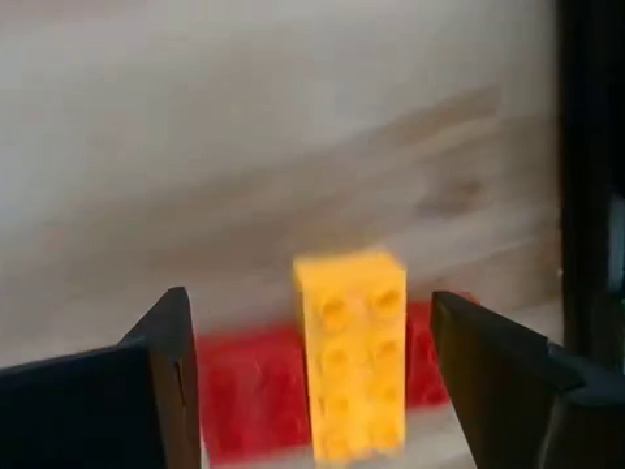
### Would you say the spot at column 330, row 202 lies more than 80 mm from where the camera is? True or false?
True.

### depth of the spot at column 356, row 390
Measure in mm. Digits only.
132

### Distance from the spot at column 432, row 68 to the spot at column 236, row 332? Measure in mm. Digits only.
109

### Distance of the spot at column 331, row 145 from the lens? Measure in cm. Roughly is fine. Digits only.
14

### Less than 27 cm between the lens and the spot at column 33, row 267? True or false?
True.

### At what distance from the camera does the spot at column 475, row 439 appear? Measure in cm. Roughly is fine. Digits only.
8

